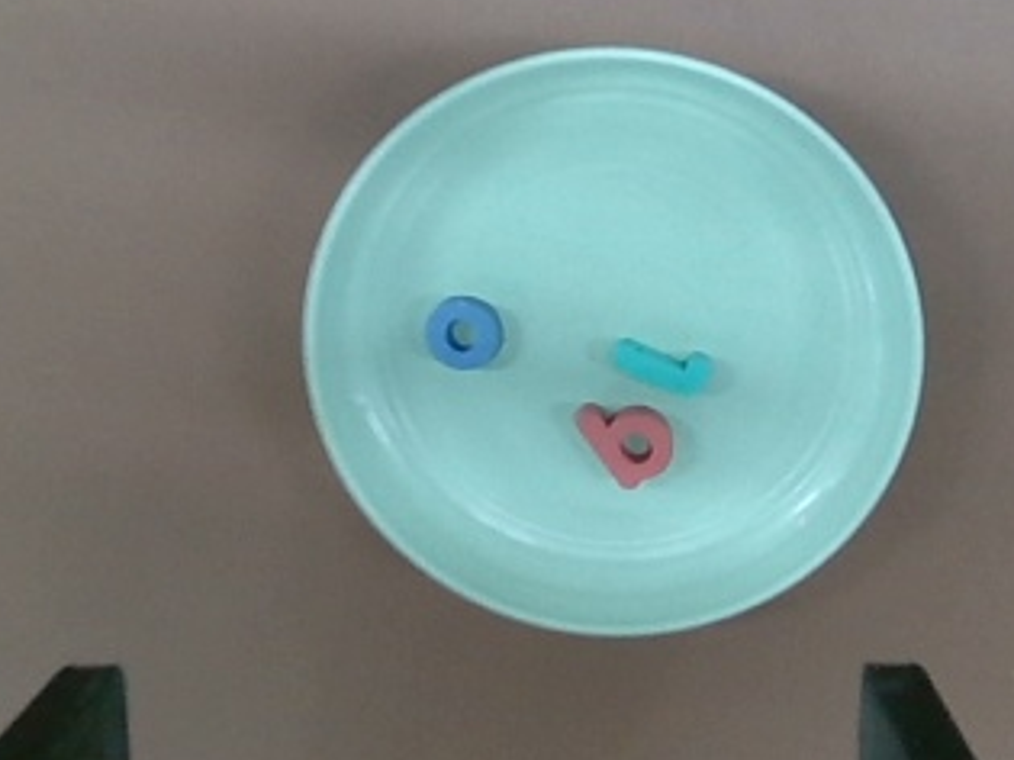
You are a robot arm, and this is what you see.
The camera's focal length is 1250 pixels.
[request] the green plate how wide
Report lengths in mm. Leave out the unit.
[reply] 198
